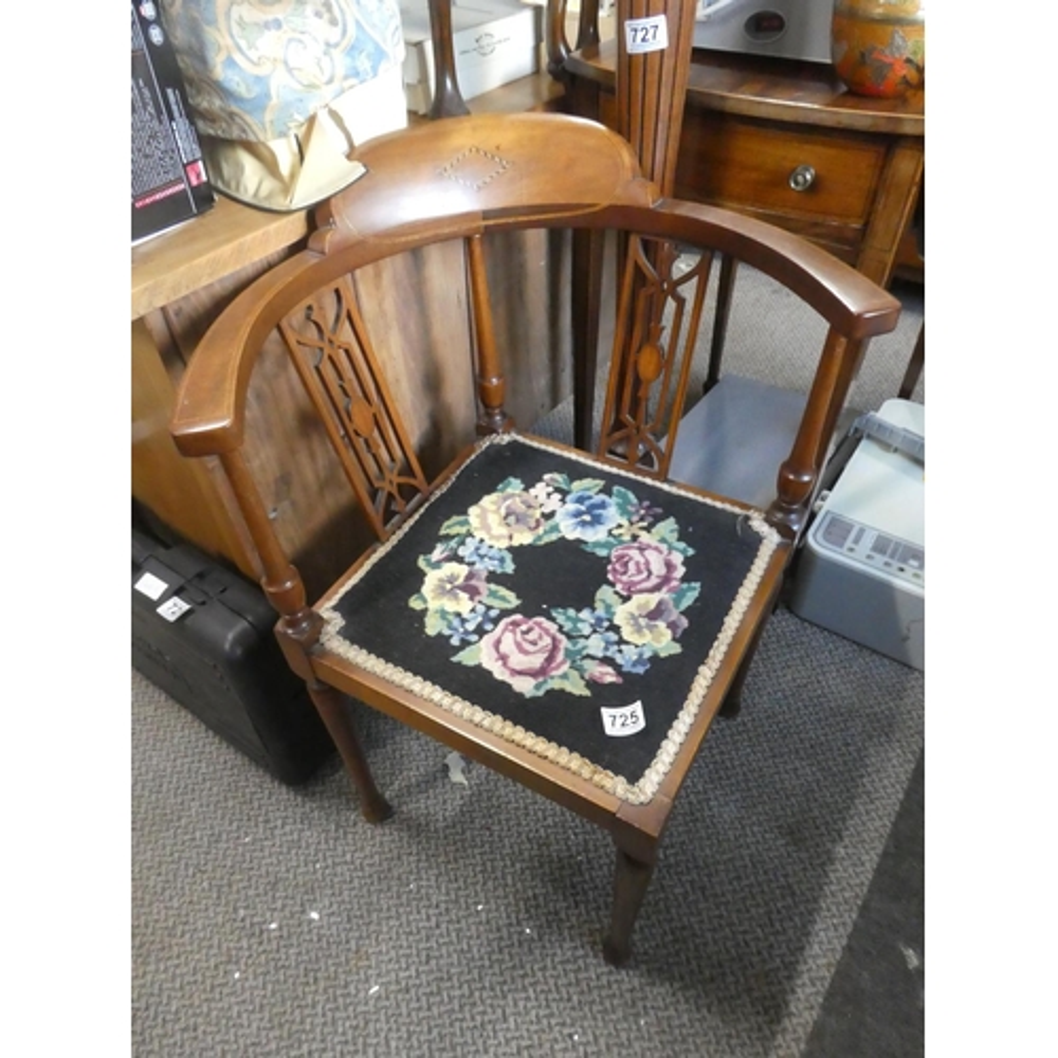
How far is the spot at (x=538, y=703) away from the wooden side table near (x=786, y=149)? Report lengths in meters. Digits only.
0.677

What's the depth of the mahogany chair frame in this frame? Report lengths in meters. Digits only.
0.997

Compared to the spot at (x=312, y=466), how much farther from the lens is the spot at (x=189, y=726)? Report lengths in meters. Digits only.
0.181

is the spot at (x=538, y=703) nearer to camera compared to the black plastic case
yes

